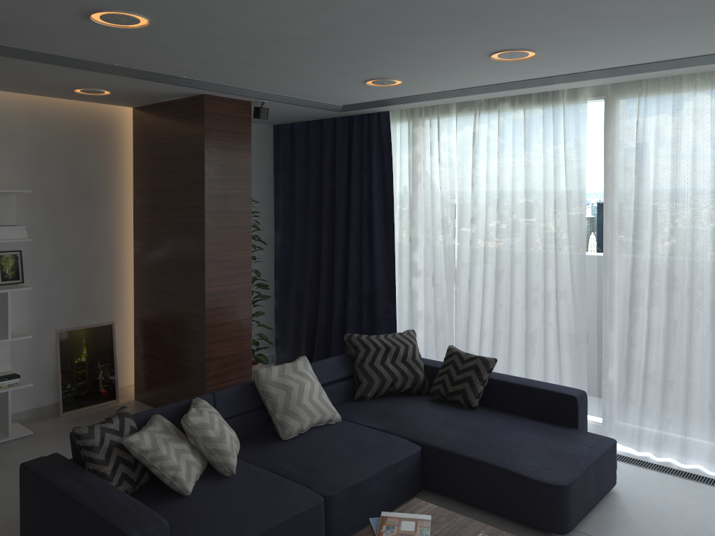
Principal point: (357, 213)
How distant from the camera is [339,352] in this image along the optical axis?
19.7 ft

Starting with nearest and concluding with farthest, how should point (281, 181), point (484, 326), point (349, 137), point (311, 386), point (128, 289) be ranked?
point (311, 386) < point (484, 326) < point (128, 289) < point (349, 137) < point (281, 181)

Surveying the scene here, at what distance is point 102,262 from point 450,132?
10.4ft

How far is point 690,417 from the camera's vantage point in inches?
158

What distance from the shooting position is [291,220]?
646 cm

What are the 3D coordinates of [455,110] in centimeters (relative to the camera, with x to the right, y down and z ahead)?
(83, -87, 523)

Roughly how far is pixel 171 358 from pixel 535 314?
293cm

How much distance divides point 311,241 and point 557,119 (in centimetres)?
271

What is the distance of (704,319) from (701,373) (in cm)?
35

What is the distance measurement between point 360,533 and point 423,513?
0.33 metres

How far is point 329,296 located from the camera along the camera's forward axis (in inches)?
241

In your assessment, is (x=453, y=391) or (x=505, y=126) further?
(x=505, y=126)

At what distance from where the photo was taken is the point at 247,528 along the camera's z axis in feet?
8.81

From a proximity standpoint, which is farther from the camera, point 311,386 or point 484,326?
point 484,326

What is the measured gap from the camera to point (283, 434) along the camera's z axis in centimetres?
362

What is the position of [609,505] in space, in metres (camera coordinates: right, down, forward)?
(1.43, 1.67, 3.51)

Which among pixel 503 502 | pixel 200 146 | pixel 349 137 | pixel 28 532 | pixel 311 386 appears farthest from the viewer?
pixel 349 137

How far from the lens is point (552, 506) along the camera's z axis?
10.3ft

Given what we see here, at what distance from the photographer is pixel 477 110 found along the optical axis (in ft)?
16.6

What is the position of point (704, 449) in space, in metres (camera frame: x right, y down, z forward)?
(2.25, 1.53, 3.99)

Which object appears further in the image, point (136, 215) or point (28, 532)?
point (136, 215)

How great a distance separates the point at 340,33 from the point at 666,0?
1430 millimetres

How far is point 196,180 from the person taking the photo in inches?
187
